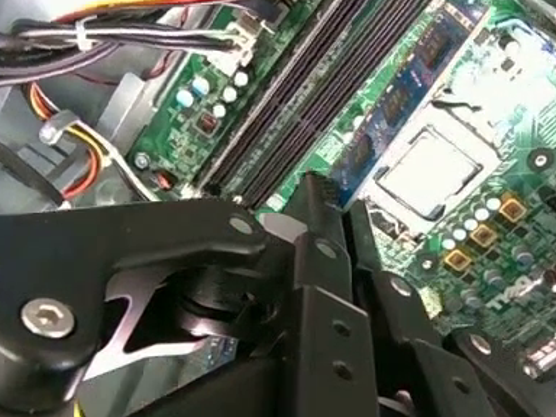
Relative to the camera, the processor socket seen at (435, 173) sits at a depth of 270 mm.
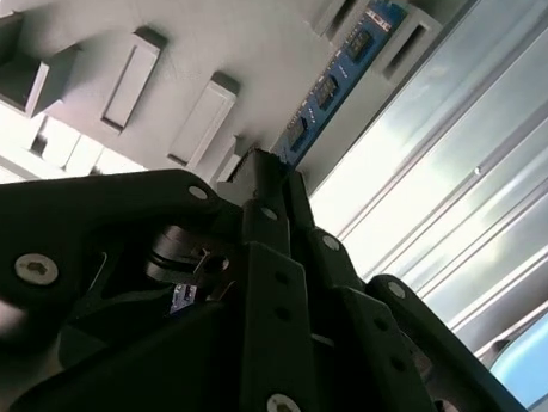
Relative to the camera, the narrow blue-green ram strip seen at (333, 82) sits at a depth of 159 mm.
